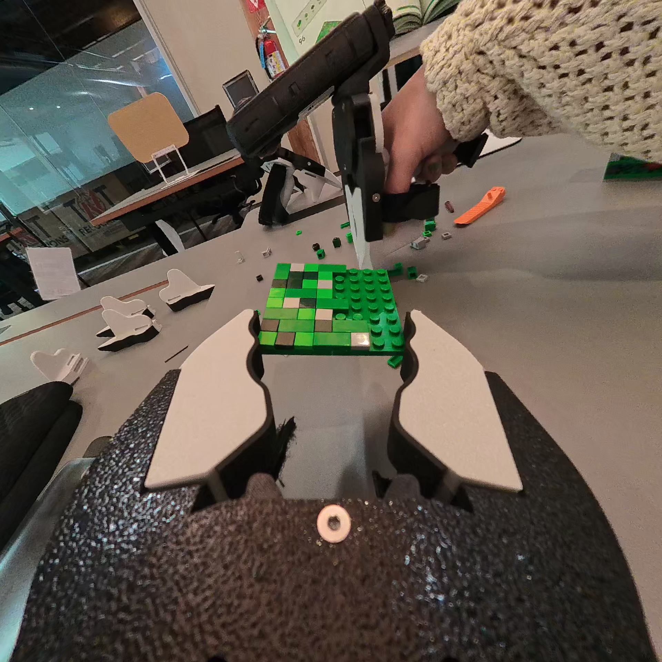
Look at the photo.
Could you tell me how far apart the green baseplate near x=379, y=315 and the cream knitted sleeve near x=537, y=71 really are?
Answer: Roughly 161 mm
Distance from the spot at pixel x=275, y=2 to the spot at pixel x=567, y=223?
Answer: Roughly 462 mm
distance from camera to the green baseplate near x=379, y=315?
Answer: Roughly 134 mm
